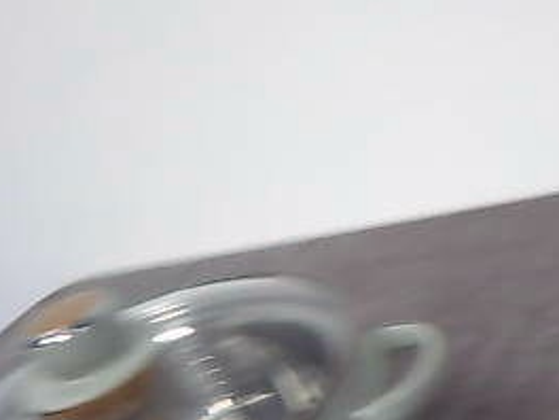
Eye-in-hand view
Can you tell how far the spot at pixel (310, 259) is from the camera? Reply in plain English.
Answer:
Measured from the camera, the spot at pixel (310, 259) is 93.6 centimetres away.
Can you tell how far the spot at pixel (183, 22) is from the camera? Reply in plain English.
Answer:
Measured from the camera, the spot at pixel (183, 22) is 93.5 centimetres away.
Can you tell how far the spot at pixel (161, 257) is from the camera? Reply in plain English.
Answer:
Measured from the camera, the spot at pixel (161, 257) is 111.1 centimetres away.
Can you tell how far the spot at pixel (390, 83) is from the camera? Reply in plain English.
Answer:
Measured from the camera, the spot at pixel (390, 83) is 86.9 centimetres away.
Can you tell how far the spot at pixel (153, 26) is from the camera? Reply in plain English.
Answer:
Measured from the camera, the spot at pixel (153, 26) is 95.4 centimetres away.
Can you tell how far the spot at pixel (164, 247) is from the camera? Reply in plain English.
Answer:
Measured from the camera, the spot at pixel (164, 247) is 110.2 centimetres away.
